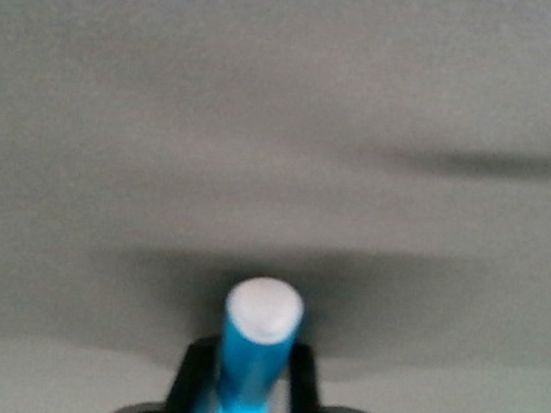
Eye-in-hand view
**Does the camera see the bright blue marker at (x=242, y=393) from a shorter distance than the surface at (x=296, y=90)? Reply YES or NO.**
NO.

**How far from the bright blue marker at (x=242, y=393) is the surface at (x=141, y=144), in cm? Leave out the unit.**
7.3

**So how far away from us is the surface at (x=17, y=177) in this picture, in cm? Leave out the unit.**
10.5

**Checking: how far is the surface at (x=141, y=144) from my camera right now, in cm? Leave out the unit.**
9.7

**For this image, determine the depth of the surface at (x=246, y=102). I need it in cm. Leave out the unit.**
8.9

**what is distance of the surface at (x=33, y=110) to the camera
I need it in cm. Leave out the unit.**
9.3

